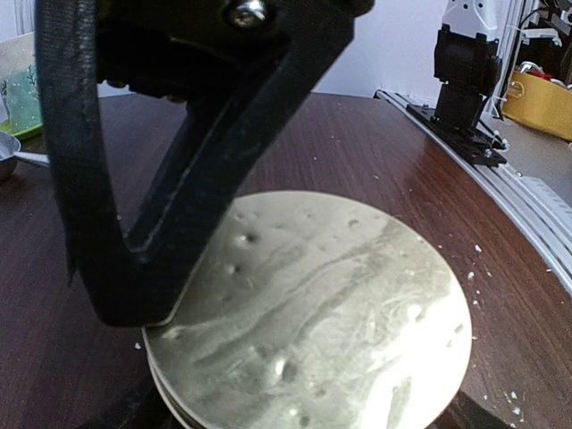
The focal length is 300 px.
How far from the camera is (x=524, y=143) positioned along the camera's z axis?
1.394 ft

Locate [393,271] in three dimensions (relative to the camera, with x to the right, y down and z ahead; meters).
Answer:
(0.027, 0.013, 0.078)

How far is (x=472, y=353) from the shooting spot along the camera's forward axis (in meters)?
0.123

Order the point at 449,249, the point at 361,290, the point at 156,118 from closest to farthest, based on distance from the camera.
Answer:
the point at 361,290 → the point at 449,249 → the point at 156,118

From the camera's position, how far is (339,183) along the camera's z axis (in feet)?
0.785

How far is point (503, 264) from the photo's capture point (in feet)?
0.579

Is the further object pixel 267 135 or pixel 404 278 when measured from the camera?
pixel 404 278

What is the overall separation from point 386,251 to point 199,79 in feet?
0.231

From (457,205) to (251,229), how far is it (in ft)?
0.695

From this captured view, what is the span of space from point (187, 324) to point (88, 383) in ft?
0.279

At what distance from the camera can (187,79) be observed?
0.071 m

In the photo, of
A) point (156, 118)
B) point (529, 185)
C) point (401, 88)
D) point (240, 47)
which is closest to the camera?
point (240, 47)

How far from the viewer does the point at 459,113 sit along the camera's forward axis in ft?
1.133

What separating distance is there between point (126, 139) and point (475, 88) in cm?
41.8

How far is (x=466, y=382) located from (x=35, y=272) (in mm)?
243

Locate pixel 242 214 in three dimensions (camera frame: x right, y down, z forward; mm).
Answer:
(-15, -3, 89)

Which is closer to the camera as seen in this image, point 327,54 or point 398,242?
point 327,54

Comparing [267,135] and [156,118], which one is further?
[156,118]

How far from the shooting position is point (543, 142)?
18.35 inches

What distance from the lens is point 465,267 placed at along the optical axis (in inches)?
6.75

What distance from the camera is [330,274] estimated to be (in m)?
0.076

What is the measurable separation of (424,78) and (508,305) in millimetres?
549

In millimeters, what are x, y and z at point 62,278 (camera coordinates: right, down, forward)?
(-133, 32, 136)
